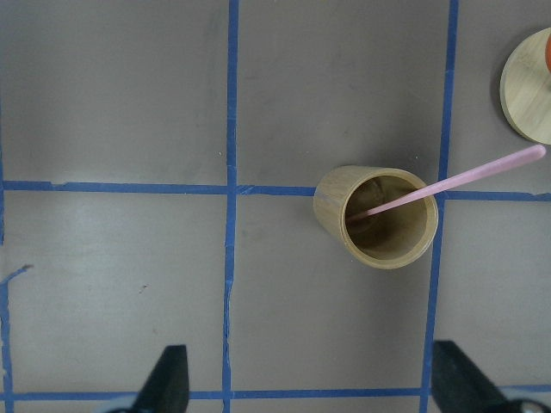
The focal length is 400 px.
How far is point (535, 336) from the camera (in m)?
0.484
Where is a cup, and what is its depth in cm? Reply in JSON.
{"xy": [387, 240], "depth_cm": 38.4}
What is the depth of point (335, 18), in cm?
42.3
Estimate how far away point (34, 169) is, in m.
0.421
